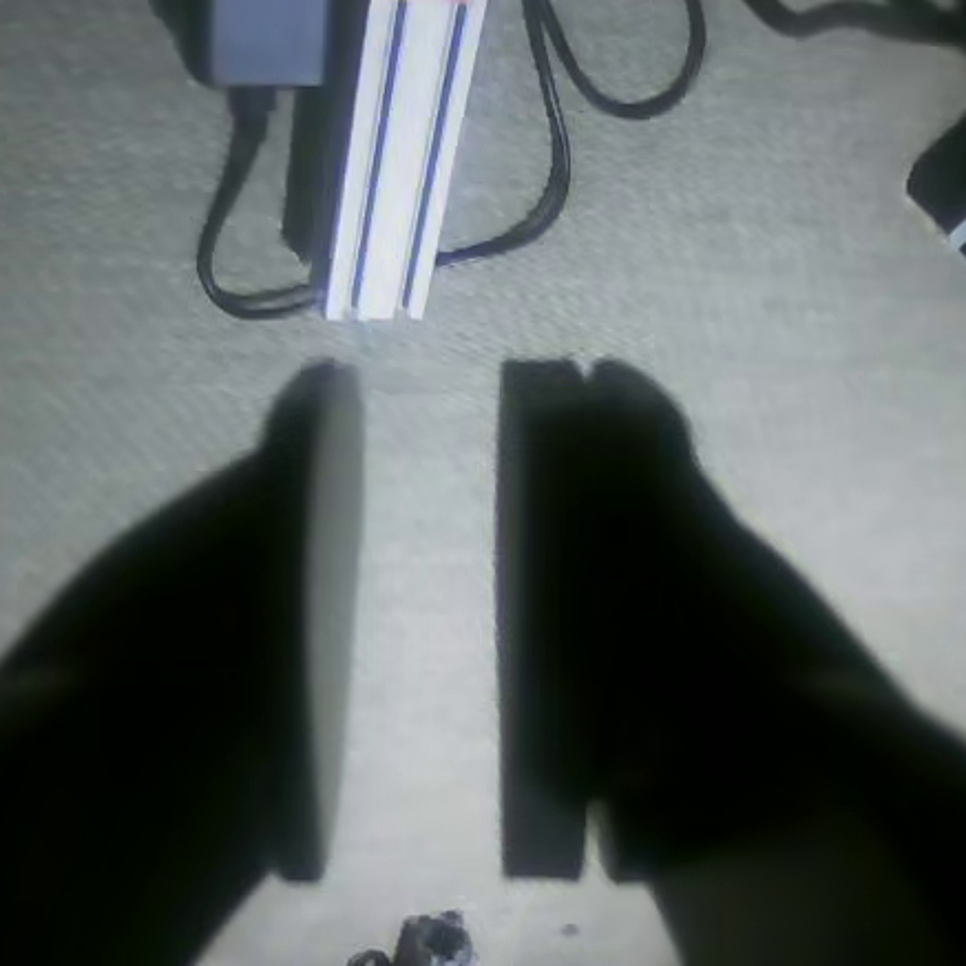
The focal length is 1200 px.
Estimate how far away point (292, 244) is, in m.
0.648
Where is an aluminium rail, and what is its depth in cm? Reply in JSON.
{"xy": [427, 23], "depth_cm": 54.6}
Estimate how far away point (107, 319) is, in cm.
68.9
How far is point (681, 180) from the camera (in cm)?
72.6
